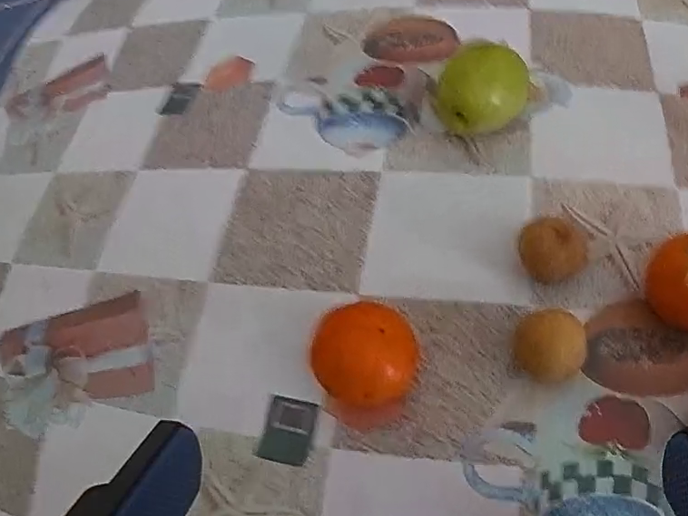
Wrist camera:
Question: Two claims: the lone orange at column 363, row 354 is to the left of the green apple, or the lone orange at column 363, row 354 is to the right of the green apple, from the camera's view. Which direction appears in the true claim: right or left?
a: left
b: right
Answer: a

Question: Would turning the camera left swing it away from or toward the green apple?
a: away from
b: toward
Answer: a

Question: Suppose the wrist-camera picture is spun 180 degrees. Of the green apple or the lone orange at column 363, row 354, which ends up closer to the image's bottom?
a: the green apple
b: the lone orange
Answer: a

